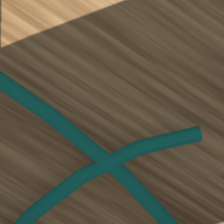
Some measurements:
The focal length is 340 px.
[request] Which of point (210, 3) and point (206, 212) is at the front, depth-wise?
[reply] point (210, 3)
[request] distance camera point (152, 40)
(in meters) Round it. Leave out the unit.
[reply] 0.13
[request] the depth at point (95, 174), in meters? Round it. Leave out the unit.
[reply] 0.13
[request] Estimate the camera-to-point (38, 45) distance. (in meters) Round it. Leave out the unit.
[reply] 0.13
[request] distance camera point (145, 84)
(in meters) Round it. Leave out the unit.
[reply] 0.13
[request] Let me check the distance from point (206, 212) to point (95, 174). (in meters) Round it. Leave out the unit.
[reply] 0.05
